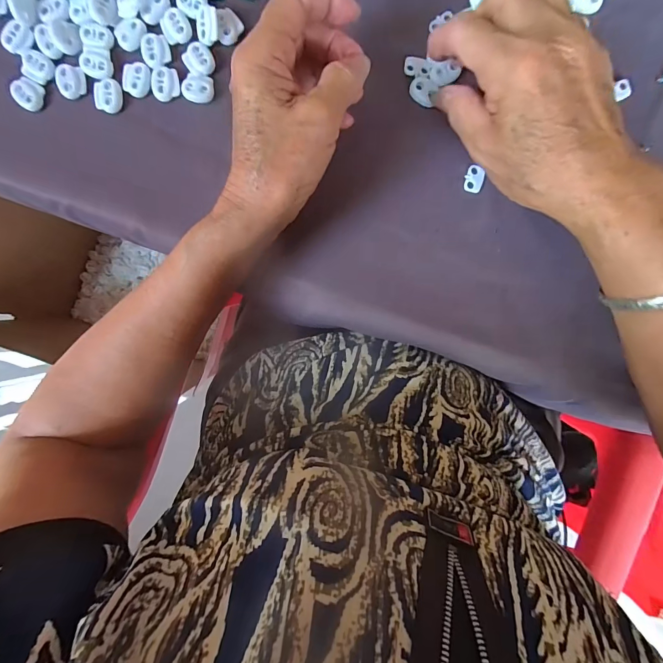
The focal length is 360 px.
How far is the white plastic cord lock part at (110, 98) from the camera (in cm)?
25.7
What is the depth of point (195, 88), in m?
0.252
